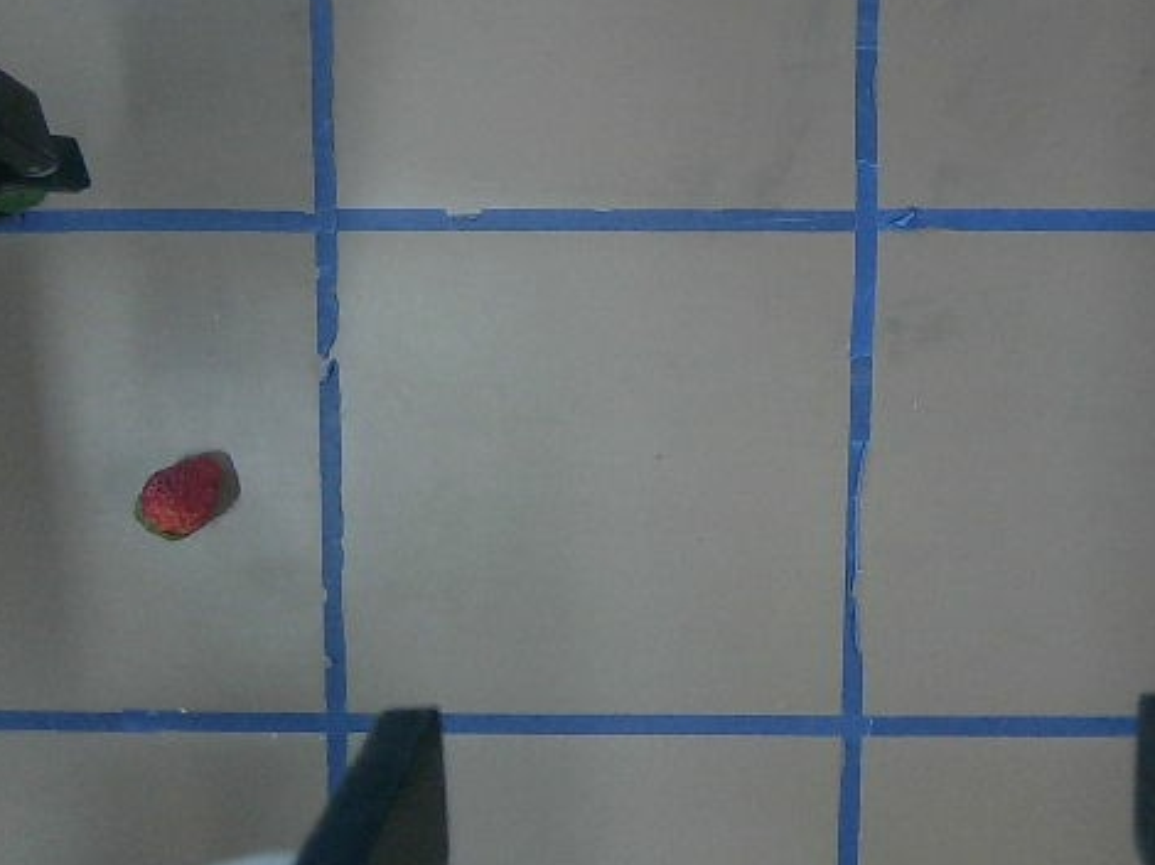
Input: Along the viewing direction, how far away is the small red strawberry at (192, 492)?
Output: 51 centimetres.
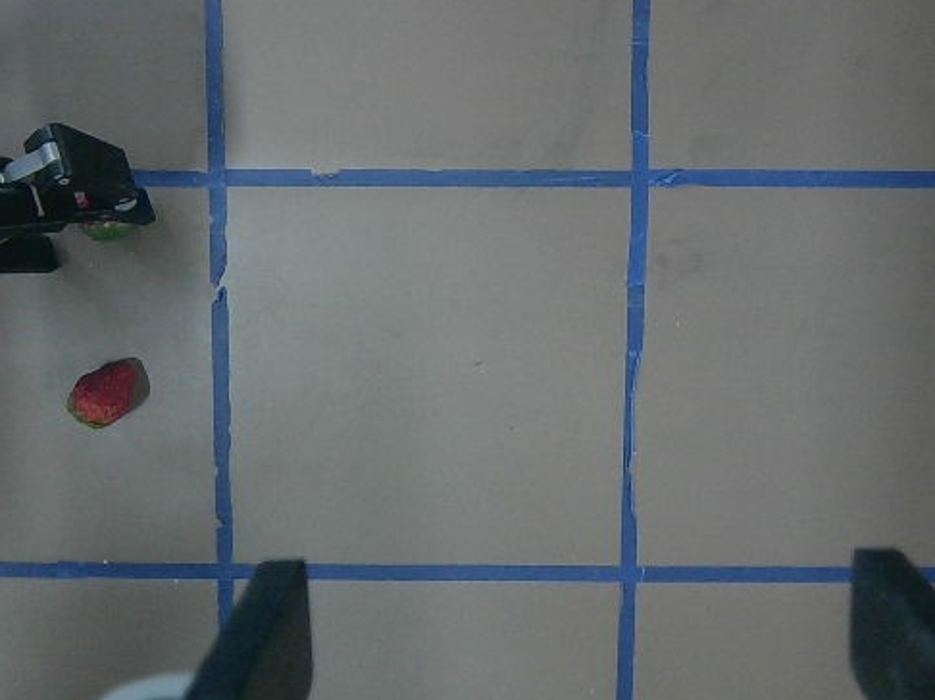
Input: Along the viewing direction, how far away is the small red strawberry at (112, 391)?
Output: 51 centimetres.
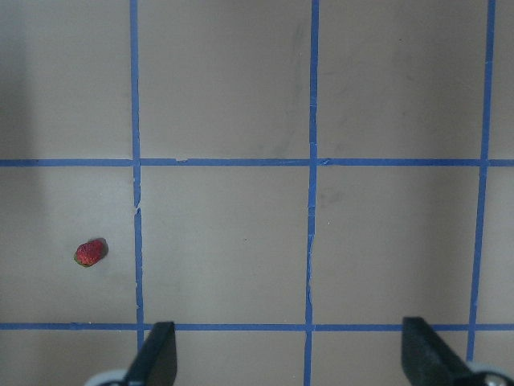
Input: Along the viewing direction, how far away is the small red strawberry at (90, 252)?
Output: 50 centimetres.
